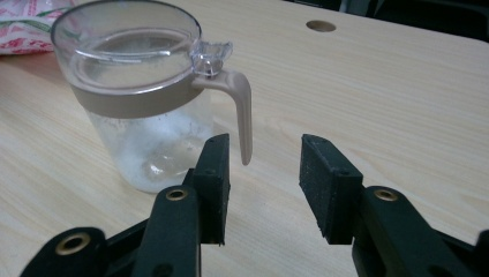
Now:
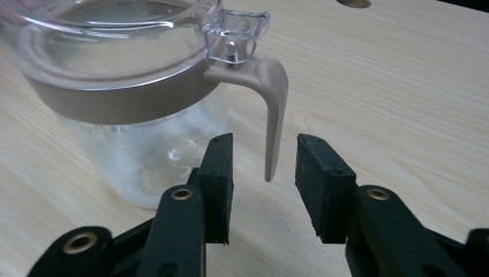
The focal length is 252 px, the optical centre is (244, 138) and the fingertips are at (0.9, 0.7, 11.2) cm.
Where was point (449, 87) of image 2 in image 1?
[397, 91]
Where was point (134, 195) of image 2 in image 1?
[142, 182]
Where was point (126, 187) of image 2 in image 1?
[136, 174]
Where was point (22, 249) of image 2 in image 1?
[57, 226]
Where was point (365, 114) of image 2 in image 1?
[327, 116]
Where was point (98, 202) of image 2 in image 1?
[113, 191]
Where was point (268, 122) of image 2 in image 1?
[237, 118]
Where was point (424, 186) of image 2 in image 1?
[375, 168]
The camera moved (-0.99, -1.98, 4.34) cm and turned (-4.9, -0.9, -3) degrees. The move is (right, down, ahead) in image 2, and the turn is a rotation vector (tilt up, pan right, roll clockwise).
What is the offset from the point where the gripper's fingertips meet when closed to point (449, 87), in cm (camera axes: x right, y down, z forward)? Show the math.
Same point in image 1: (397, 91)
Lens distortion: small
Without the rotation = (397, 91) rotated by (4.9, 0.9, 3) degrees = (408, 76)
Disparity in x = 408 - 449 = -41 px
Pixels from centre = 408 - 244 = 164 px
Depth = (focal length · move right - pixels from centre · move ahead) / disparity = (252 · (-0.99) - 164 · 4.34) / (-41) = (-249.48 - 711.76) / (-41) = -961.24 / (-41) = 23.4 cm
Right of the camera ≈ 19.3 cm
Down from the camera ≈ -4.8 cm
From the fingertips = (right, down, depth) - fingertips = (19.3, -4.8, 23.4) - (0.9, 0.7, 11.2) = (18.4, -5.5, 12.2) cm
Would the fingertips close on that exact spot? no
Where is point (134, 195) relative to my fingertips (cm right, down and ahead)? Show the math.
Same point in image 1: (142, 182)
Lens distortion: small
Without the rotation = (142, 182) rotated by (4.9, 0.9, 3) degrees = (146, 155)
Disparity in y = 155 - 195 = -40 px
Pixels from centre = 155 - 138 = 17 px
Depth = (focal length · move down - pixels from centre · move ahead) / disparity = (252 · (-1.98) - 17 · 4.34) / (-40) = (-498.96 - 73.78) / (-40) = -572.74 / (-40) = 14.3 cm
Right of the camera = (x - centre x) · depth / focal length = (134 - 244) · 14.3 / 252 = -6.2 cm
Down from the camera = (y - centre y) · depth / focal length = (195 - 138) · 14.3 / 252 = 3.2 cm
From the fingertips = (right, down, depth) - fingertips = (-6.2, 3.2, 14.3) - (0.9, 0.7, 11.2) = (-7.1, 2.5, 3.1) cm
Would the fingertips close on that exact spot? no
